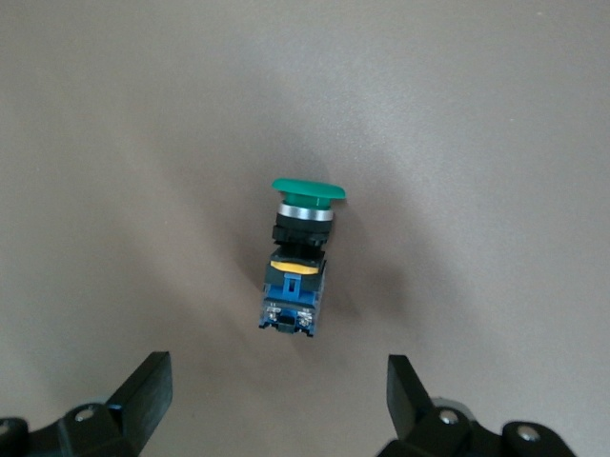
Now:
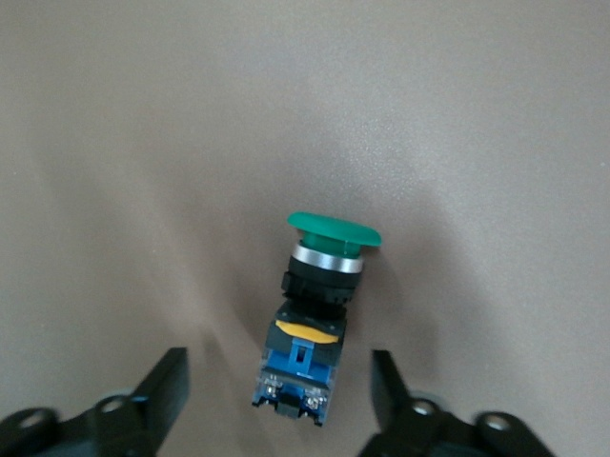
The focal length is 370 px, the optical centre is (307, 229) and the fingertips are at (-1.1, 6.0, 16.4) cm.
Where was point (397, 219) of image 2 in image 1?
[358, 177]
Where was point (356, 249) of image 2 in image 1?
[327, 203]
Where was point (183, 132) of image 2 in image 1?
[178, 122]
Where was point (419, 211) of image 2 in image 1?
[375, 169]
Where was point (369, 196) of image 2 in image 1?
[335, 161]
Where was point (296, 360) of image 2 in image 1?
[288, 290]
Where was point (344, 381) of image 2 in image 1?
[328, 306]
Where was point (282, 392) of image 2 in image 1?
[281, 316]
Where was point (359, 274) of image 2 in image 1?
[331, 221]
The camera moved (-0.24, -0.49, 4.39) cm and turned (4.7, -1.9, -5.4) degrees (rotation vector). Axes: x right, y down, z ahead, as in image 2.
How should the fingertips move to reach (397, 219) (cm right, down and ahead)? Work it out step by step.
In image 1: (358, 177)
Lens distortion: small
Corrected for the turn = (358, 177) rotated by (-4.7, 1.9, 5.4) degrees = (373, 213)
Disparity in x = 373 - 397 = -24 px
Pixels from centre = 373 - 307 = 66 px
Depth = (focal length · move right - pixels from centre · move ahead) / disparity = (370 · (-0.24) - 66 · 4.39) / (-24) = (-88.8 - 289.74) / (-24) = -378.54 / (-24) = 15.8 cm
Right of the camera = (x - centre x) · depth / focal length = (397 - 307) · 15.8 / 370 = 3.8 cm
Down from the camera = (y - centre y) · depth / focal length = (219 - 229) · 15.8 / 370 = -0.4 cm
Offset = (right, down, depth) - fingertips = (3.8, -0.4, 15.8) - (-1.1, 6.0, 16.4) = (4.9, -6.4, -0.6) cm
Is that point where the fingertips would close? no
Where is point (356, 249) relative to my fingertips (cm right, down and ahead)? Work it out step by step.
In image 1: (327, 203)
Lens distortion: small
Corrected for the turn = (327, 203) rotated by (-4.7, 1.9, 5.4) degrees = (340, 236)
Disparity in x = 340 - 356 = -16 px
Pixels from centre = 340 - 307 = 33 px
Depth = (focal length · move right - pixels from centre · move ahead) / disparity = (370 · (-0.24) - 33 · 4.39) / (-16) = (-88.8 - 144.87) / (-16) = -233.67 / (-16) = 14.6 cm
Right of the camera = (x - centre x) · depth / focal length = (356 - 307) · 14.6 / 370 = 1.9 cm
Down from the camera = (y - centre y) · depth / focal length = (249 - 229) · 14.6 / 370 = 0.8 cm
Offset = (right, down, depth) - fingertips = (1.9, 0.8, 14.6) - (-1.1, 6.0, 16.4) = (3.0, -5.2, -1.8) cm
Is that point where the fingertips would close? no
